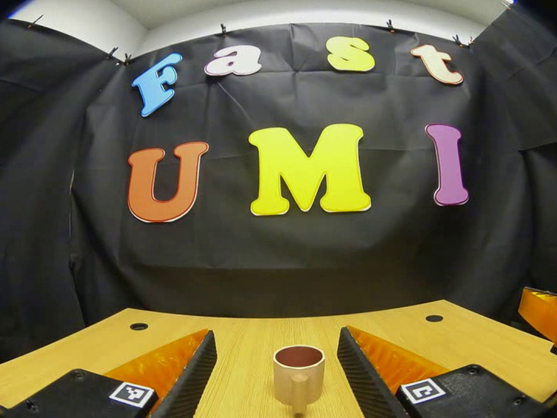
Going straight from the beige ceramic cup @ (298, 375) to the surface at (444, 282) covers 0.61 m.
From the viewpoint of this photo, the beige ceramic cup @ (298, 375) is 0.22 m away.
The surface at (395, 102) is more remote from the camera than the surface at (444, 282) by 0.12 m.
Relative to the camera, the surface at (146, 171) sits at a depth of 0.71 m.
Of the two, the surface at (98, 252) and the surface at (148, 74), the one nearest the camera is the surface at (98, 252).
As the crow flies, the surface at (148, 74) to the surface at (166, 359) is 1.10 m.
The surface at (166, 359) has a depth from the camera of 0.09 m.
From the viewpoint of this photo, the surface at (402, 326) is 0.47 m away.
